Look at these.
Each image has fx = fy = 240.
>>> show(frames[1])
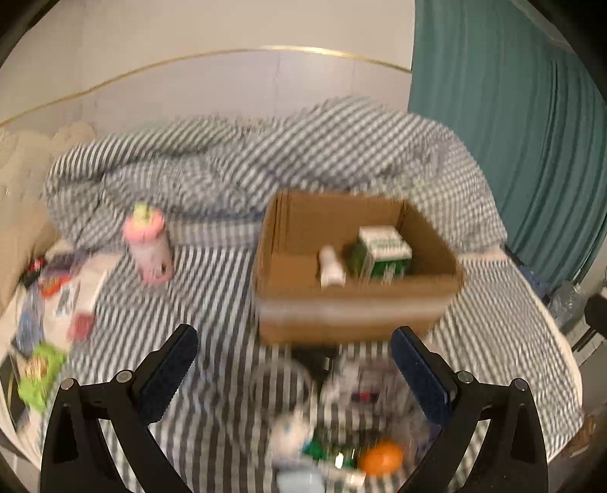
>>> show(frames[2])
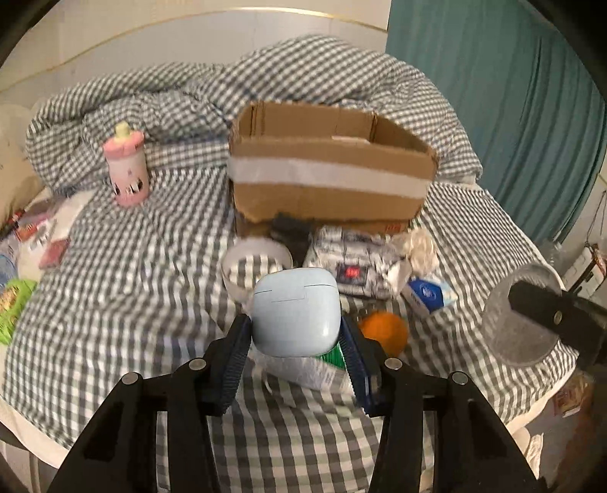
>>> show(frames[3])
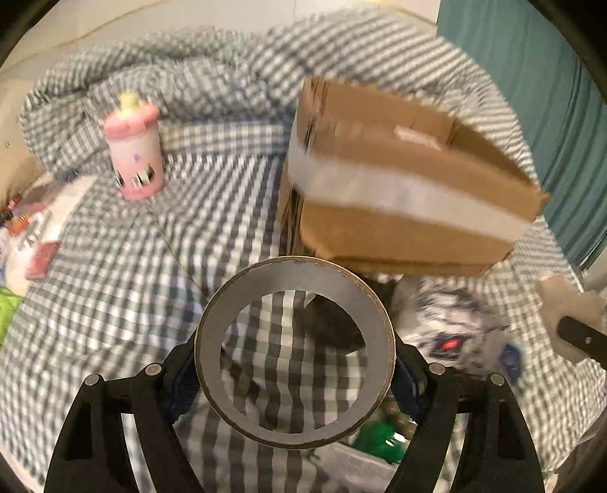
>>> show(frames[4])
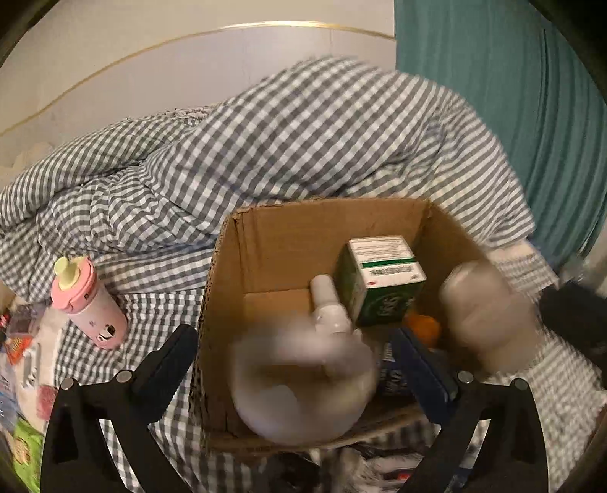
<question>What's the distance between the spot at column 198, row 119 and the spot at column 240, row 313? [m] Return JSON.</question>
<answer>{"answer_m": 0.426}</answer>
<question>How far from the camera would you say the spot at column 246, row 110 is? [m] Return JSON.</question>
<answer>{"answer_m": 0.232}</answer>
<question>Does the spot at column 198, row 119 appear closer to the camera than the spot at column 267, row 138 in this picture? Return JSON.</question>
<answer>{"answer": false}</answer>
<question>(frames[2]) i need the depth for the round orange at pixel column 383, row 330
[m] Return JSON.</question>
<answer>{"answer_m": 0.205}</answer>
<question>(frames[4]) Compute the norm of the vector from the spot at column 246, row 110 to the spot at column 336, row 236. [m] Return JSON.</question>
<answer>{"answer_m": 0.186}</answer>
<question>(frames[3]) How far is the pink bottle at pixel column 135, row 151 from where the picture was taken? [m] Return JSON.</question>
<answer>{"answer_m": 0.239}</answer>
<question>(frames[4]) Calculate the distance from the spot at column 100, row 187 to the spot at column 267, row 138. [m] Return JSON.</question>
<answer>{"answer_m": 0.312}</answer>
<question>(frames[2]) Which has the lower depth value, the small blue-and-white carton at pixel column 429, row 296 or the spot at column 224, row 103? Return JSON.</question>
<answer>{"answer": "small blue-and-white carton at pixel column 429, row 296"}</answer>
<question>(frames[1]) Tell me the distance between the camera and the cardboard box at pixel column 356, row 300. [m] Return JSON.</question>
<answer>{"answer_m": 0.252}</answer>
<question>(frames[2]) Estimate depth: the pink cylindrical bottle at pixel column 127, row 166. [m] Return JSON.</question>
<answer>{"answer_m": 0.324}</answer>
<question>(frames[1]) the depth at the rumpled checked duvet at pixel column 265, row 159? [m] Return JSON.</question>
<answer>{"answer_m": 0.411}</answer>
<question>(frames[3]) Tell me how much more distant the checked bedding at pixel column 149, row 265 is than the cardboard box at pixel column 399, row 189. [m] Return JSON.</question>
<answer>{"answer_m": 0.059}</answer>
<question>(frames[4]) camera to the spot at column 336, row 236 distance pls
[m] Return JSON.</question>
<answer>{"answer_m": 0.288}</answer>
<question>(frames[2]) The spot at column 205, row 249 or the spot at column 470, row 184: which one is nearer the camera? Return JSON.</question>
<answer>{"answer": "spot at column 205, row 249"}</answer>
